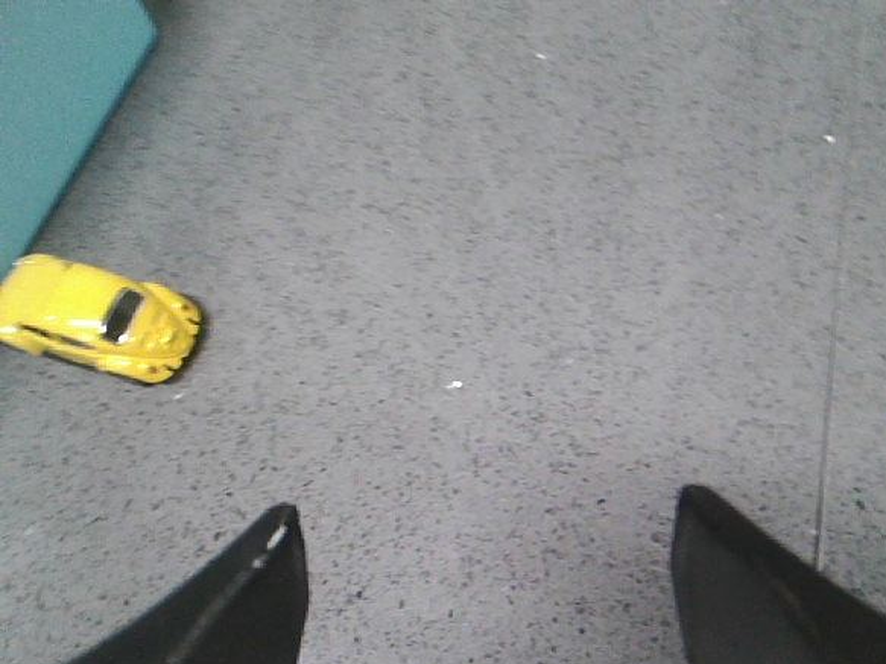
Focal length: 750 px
Q: What's the forward offset of the yellow beetle located at (102,319) from the fingertips along the tool axis, in centimeters? Digits only.
A: 21.6
Q: Identify whether the yellow beetle located at (102,319) is left or right of the gripper in the image.
A: left
